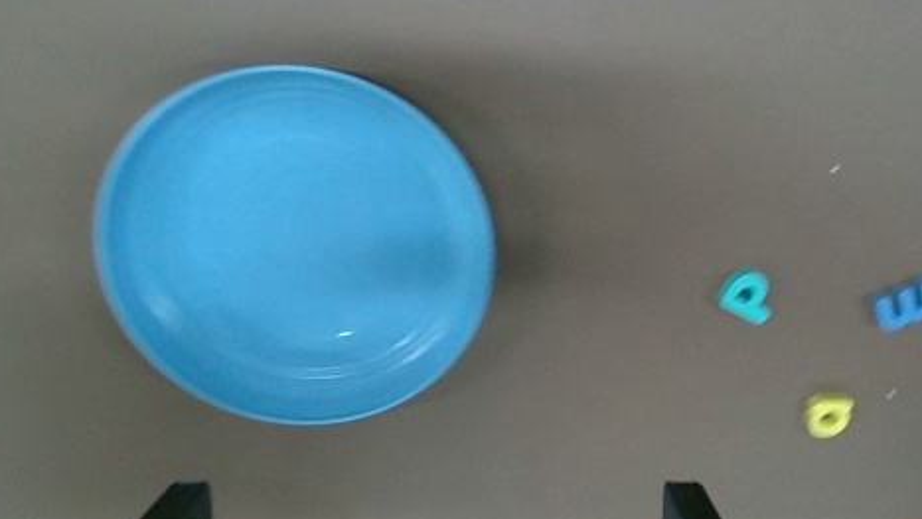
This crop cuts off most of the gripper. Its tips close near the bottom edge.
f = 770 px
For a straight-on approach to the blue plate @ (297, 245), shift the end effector 9.0 centimeters left and 2.2 centimeters up.
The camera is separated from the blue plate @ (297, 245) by 40.2 centimeters.
